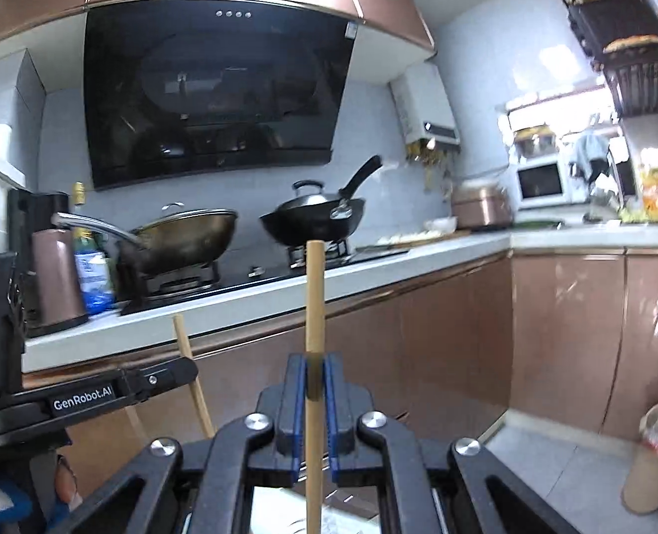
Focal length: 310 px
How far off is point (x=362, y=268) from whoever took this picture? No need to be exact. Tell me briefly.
Point (x=362, y=268) sits about 24 inches away.
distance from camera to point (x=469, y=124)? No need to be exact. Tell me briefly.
It's 59 inches away.
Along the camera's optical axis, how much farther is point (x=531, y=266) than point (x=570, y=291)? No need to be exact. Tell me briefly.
Point (x=531, y=266) is 5 inches farther back.
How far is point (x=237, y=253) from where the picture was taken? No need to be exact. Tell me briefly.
Estimated at 42 inches.
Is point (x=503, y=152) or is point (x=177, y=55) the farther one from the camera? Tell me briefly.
Point (x=503, y=152) is farther.
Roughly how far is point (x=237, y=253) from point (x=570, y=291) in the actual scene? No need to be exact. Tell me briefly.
The distance is about 46 inches.
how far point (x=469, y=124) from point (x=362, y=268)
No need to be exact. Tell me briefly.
I'd say 56 inches.
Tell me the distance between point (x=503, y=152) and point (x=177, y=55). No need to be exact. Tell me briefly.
It comes to 61 inches.
